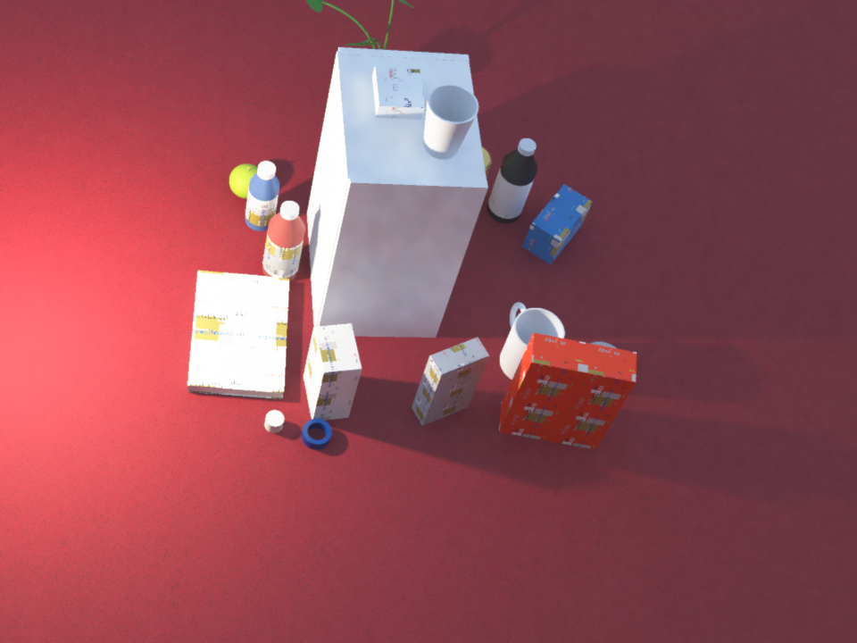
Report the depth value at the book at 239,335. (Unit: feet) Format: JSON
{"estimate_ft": 7.7}
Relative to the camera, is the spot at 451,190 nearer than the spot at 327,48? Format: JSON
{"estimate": true}
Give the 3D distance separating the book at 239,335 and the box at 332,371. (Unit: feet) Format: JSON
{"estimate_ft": 0.8}
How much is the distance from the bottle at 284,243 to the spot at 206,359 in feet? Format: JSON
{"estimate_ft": 0.8}
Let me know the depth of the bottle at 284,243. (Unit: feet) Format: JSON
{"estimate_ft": 7.7}
